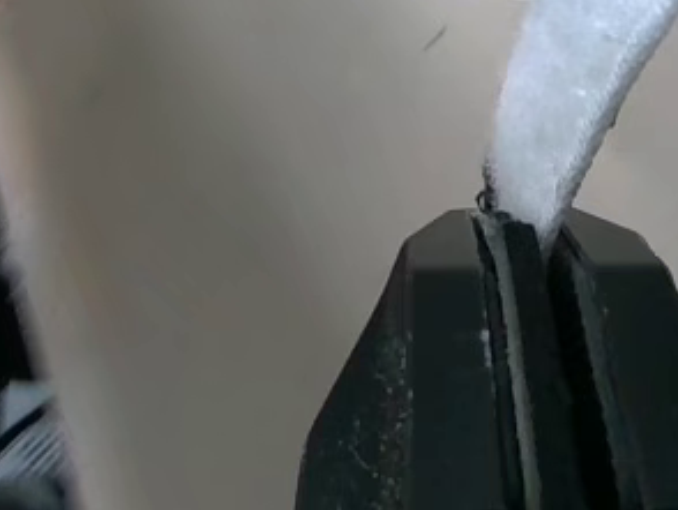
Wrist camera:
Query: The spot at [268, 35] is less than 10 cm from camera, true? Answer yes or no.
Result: no
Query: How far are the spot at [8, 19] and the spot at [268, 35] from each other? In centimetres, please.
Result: 11 cm
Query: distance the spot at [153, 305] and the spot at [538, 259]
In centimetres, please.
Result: 13 cm
